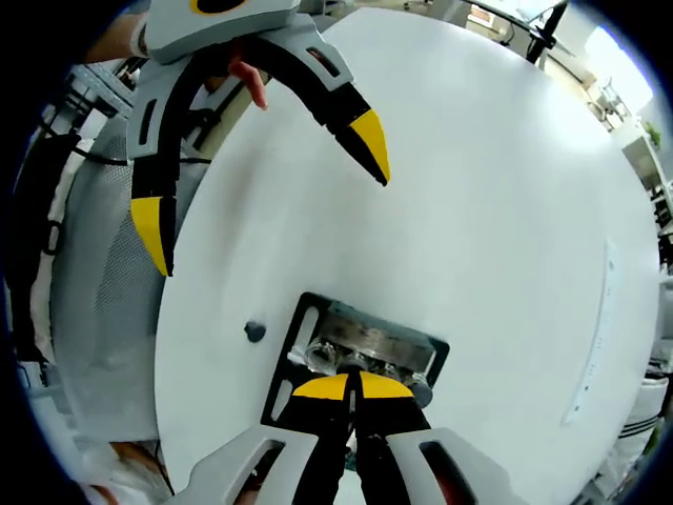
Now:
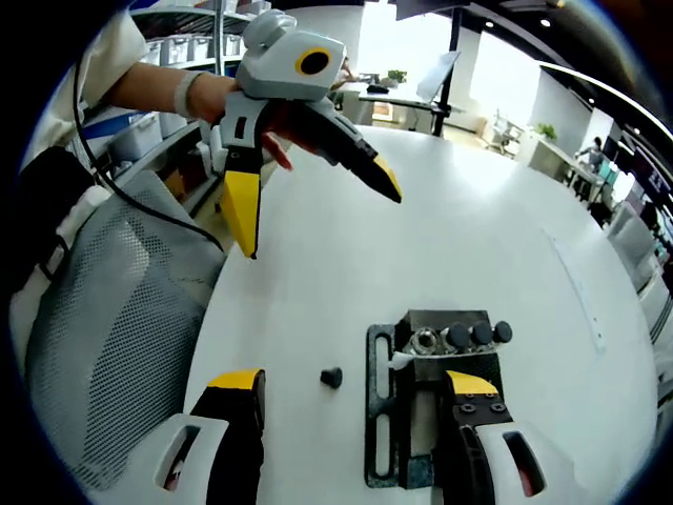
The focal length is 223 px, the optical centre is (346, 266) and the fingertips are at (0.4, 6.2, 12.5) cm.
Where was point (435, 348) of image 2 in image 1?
[332, 368]
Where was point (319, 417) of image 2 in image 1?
[234, 362]
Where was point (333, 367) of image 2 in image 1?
[257, 324]
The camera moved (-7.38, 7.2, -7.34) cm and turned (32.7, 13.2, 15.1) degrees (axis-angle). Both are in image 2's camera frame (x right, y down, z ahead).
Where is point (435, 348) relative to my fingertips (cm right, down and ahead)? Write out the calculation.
Match in image 1: (332, 368)
Lens distortion: large, but it mostly cancels out here
Without the rotation = (332, 368) rotated by (-32.7, -13.2, -15.1) degrees = (323, 633)
Shift in y = 633 - 348 = 285 px
Pixels from centre = 633 - 266 = 367 px
Depth = (focal length * move down - pixels from centre * move ahead) / shift = (223 * 7.2 - 367 * (-7.34)) / 285 = (1605.6 - (-2693.78)) / 285 = 4299.38 / 285 = 15.1 cm
Right of the camera ≈ 6.7 cm
Down from the camera ≈ 6.2 cm
Offset = (right, down, depth) - fingertips = (6.7, 6.2, 15.1) - (0.4, 6.2, 12.5) = (6.3, 0.0, 2.6) cm
Between the fingers? no
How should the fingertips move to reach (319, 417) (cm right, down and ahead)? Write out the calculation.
Match in image 1: (234, 362)
Lens distortion: large, but it mostly cancels out here
Without the rotation = (234, 362) rotated by (-32.7, -13.2, -15.1) degrees = (112, 751)
Shift in y = 751 - 417 = 334 px
Pixels from centre = 751 - 266 = 485 px
Depth = (focal length * move down - pixels from centre * move ahead) / shift = (223 * 7.2 - 485 * (-7.34)) / 334 = (1605.6 - (-3559.9)) / 334 = 5165.5 / 334 = 15.5 cm
Right of the camera ≈ -2.3 cm
Down from the camera ≈ 12.6 cm
Offset = (right, down, depth) - fingertips = (-2.3, 12.6, 15.5) - (0.4, 6.2, 12.5) = (-2.7, 6.4, 3.0) cm
Between the fingers? no
